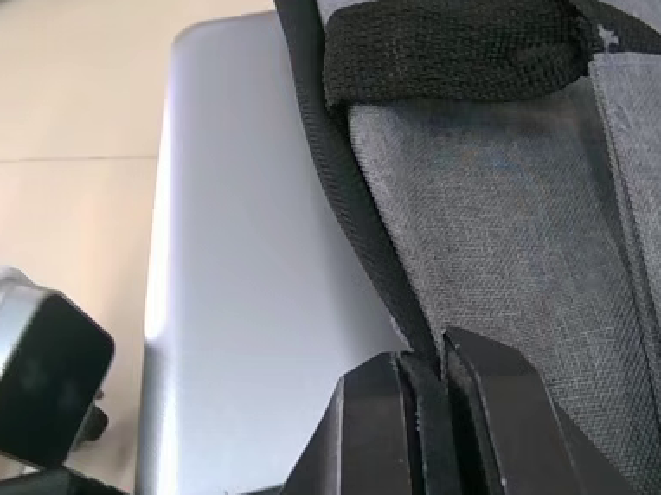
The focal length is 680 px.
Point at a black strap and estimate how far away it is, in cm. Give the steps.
Location: (507, 42)
Edge pixels: (323, 63), (650, 28)
Size in the image = √((650 - 323)² + (63 - 28)²) = 329 px
Physical size ≈ 6.3 cm
Distance = focal length × physical size / size in the image = 680 × 6.3 / 329 = 13.0 cm
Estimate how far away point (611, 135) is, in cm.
11.4
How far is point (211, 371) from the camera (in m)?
0.146
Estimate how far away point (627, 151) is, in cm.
11.1
